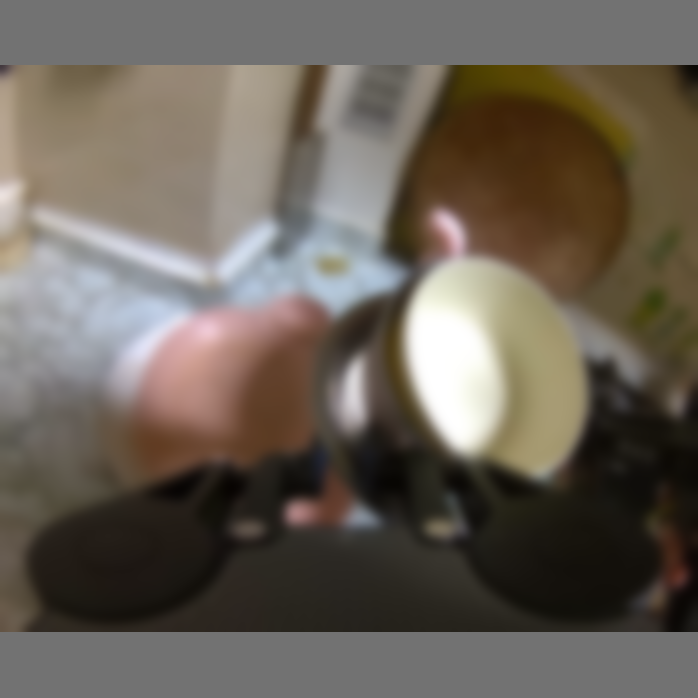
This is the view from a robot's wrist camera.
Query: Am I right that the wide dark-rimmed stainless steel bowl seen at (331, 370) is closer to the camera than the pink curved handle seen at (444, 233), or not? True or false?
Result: True
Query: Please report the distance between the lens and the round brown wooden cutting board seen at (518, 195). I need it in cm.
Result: About 38.9 cm
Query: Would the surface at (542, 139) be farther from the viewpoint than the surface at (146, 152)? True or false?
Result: True
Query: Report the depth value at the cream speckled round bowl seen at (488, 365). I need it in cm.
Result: About 17.2 cm
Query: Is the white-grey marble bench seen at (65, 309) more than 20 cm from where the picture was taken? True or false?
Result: True
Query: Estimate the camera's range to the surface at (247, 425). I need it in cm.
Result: About 27.2 cm
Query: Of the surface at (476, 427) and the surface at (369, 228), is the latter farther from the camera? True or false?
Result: True
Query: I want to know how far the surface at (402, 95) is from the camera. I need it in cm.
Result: About 34.2 cm
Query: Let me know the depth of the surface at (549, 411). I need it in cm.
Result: About 15.1 cm
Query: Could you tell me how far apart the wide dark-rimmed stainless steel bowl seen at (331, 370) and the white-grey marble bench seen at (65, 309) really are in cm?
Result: About 40.1 cm
